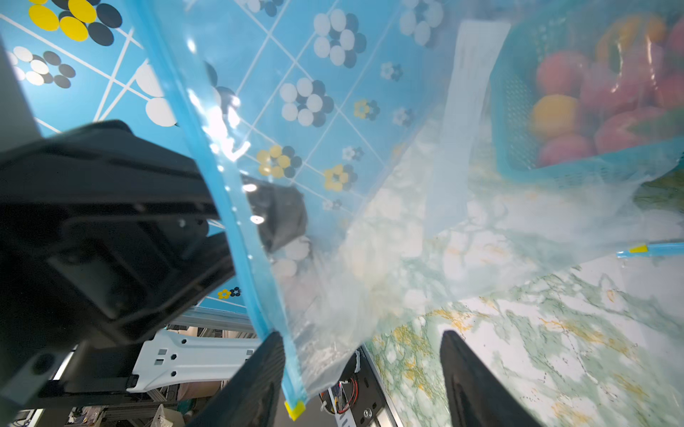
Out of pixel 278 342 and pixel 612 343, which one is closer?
pixel 278 342

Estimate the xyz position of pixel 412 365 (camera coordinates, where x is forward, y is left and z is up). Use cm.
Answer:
(38.7, -9.3, -23.6)

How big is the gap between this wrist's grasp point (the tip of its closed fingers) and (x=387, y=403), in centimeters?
38.9

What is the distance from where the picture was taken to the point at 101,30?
376 millimetres

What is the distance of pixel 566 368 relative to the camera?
0.887 feet

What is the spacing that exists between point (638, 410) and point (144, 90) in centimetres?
77.3

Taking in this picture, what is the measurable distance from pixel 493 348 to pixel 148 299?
0.380 meters

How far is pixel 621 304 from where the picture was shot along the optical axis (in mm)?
261

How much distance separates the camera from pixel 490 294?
1.147ft

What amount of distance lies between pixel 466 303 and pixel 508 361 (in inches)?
3.22

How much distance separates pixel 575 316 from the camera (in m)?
0.282

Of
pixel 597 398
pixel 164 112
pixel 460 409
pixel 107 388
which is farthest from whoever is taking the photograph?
pixel 164 112

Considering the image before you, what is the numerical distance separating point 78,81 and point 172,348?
0.430 metres

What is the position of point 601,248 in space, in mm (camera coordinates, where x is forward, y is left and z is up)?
(273, -281, -43)

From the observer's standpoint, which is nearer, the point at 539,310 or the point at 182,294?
the point at 182,294

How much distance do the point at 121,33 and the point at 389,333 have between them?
0.650 metres

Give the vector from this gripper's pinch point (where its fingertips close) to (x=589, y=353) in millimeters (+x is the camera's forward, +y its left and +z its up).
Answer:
(168, -257, -99)

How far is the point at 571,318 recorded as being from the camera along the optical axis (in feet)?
0.932

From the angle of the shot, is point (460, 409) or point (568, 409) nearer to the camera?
point (460, 409)

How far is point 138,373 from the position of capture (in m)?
0.298

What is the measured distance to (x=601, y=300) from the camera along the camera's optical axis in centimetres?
27.2

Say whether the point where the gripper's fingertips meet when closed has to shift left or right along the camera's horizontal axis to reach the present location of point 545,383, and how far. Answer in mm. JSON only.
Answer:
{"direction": "right", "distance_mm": 220}

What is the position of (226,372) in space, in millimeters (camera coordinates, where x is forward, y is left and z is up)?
(367, 198, -235)

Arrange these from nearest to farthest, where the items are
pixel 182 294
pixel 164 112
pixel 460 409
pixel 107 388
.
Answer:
pixel 460 409
pixel 182 294
pixel 107 388
pixel 164 112

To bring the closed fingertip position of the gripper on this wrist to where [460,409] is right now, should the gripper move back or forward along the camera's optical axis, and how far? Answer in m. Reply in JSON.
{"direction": "back", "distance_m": 0.020}

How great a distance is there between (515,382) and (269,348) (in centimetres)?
35.1

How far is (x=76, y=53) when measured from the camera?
377 millimetres
